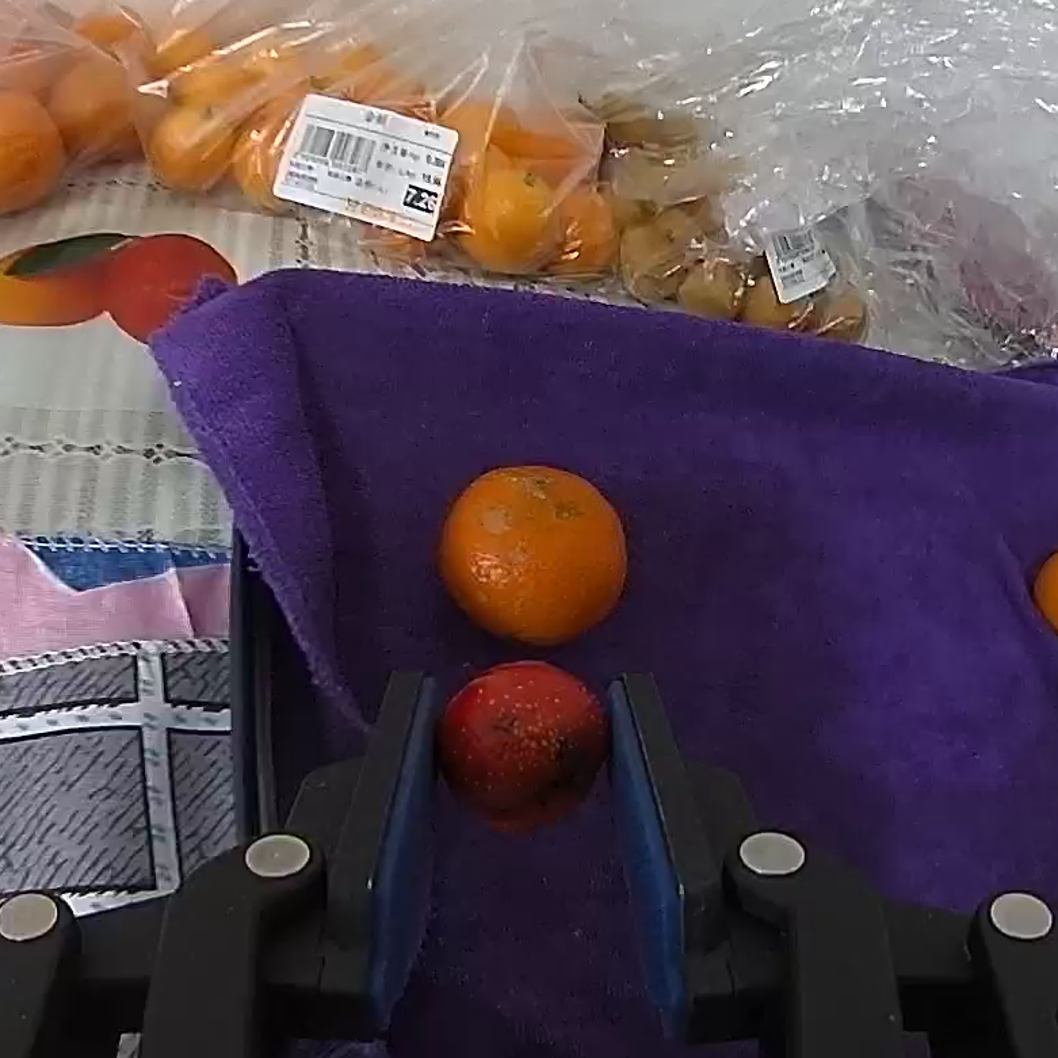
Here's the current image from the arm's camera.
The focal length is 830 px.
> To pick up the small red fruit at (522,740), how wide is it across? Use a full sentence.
For the small red fruit at (522,740), the width is 2.2 cm.
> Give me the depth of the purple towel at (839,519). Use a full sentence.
The camera sees the purple towel at (839,519) at a depth of 25.1 cm.
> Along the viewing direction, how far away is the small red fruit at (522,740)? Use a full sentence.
The photo places the small red fruit at (522,740) at a depth of 10.5 cm.
